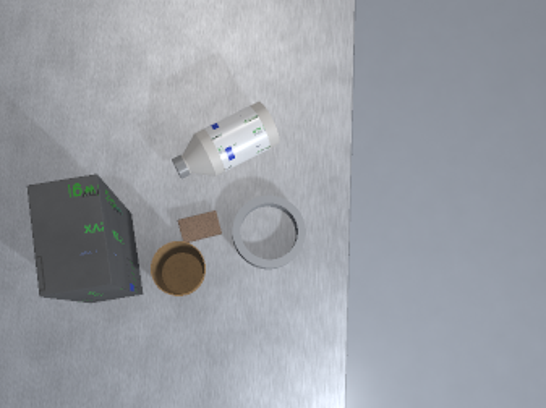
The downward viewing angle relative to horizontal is 77°.
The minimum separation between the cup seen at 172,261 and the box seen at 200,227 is 10 millimeters.
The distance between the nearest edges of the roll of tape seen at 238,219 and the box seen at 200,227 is 14 millimeters.
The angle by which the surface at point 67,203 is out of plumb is 90°.
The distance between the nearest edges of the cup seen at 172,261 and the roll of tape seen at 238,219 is 48 millimeters.
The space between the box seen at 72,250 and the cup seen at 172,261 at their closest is 23 millimeters.
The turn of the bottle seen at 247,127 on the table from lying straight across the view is 29°.
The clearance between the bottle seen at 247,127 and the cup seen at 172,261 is 91 millimeters.
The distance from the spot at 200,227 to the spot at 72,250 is 236 millimeters.
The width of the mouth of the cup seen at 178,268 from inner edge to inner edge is 64 millimeters.
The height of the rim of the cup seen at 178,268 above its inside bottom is 72 millimeters.
